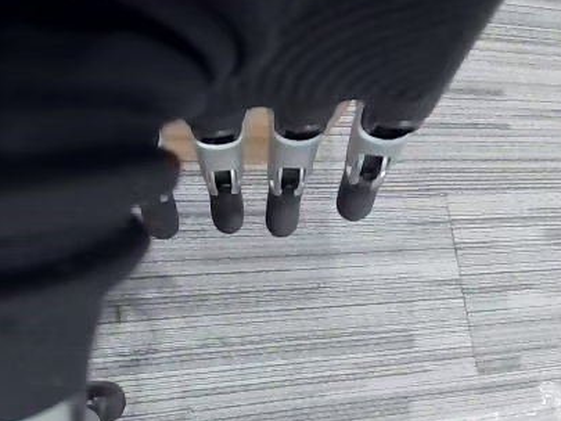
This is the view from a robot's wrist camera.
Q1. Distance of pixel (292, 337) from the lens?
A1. Depth: 63.0 centimetres.

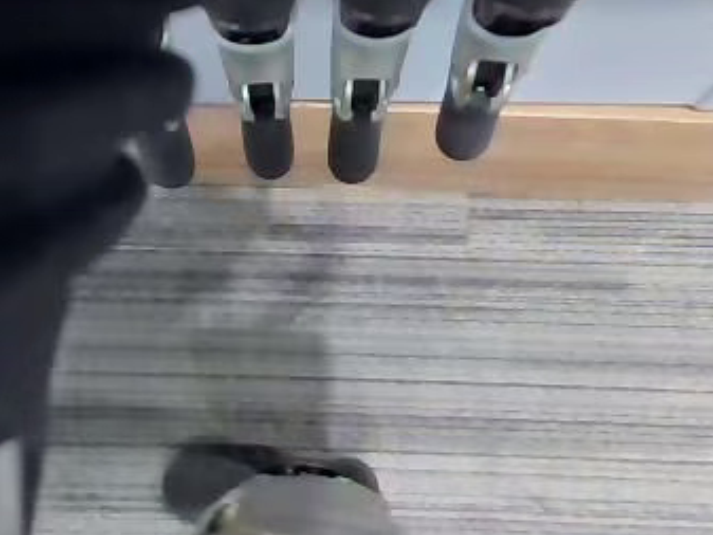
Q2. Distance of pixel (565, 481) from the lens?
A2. Depth: 62.3 centimetres.

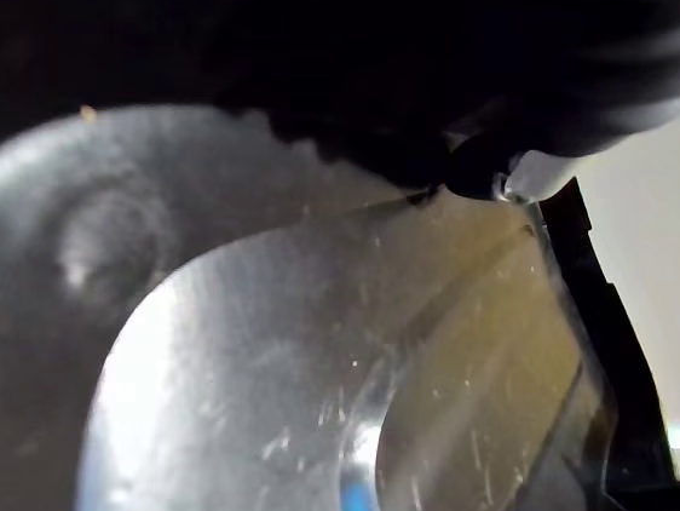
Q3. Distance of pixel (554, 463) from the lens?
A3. Depth: 13.2 centimetres.

